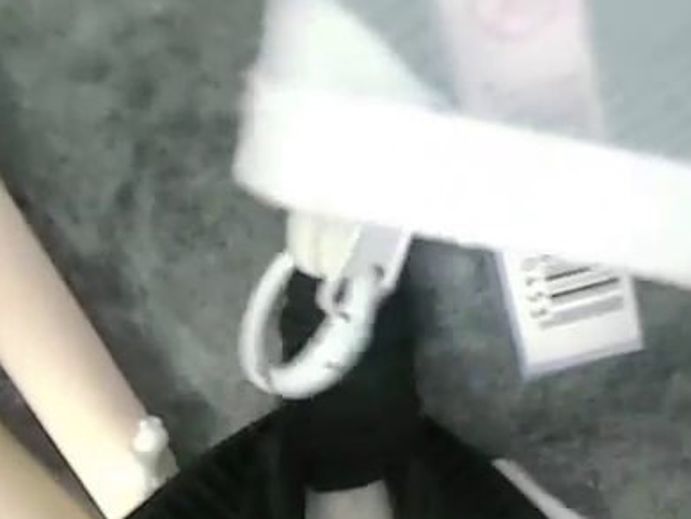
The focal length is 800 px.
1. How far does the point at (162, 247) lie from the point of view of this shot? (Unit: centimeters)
11.1 cm
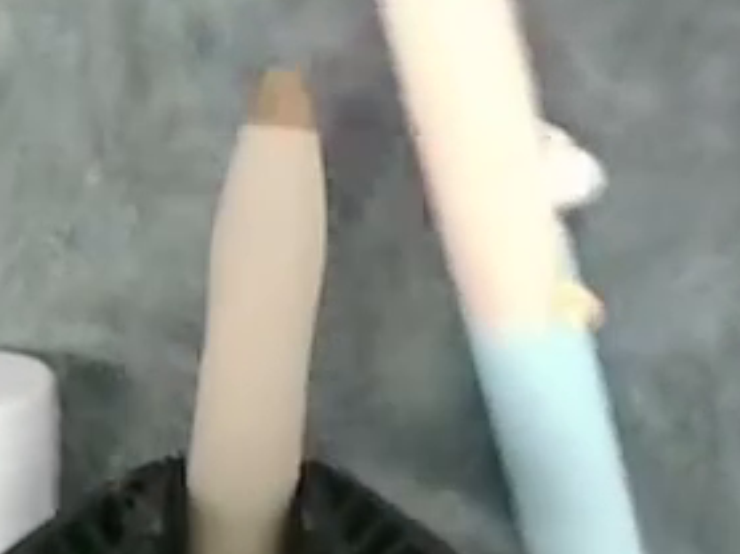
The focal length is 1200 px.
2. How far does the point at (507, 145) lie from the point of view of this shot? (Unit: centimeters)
11.9 cm
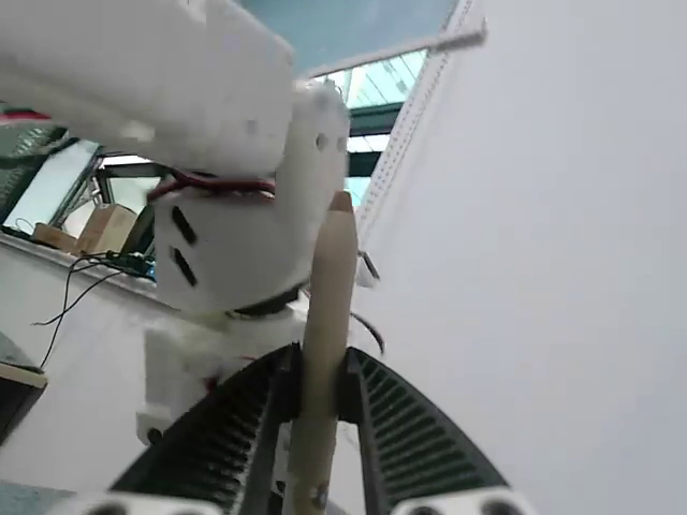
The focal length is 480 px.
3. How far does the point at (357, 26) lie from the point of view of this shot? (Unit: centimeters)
103.0 cm
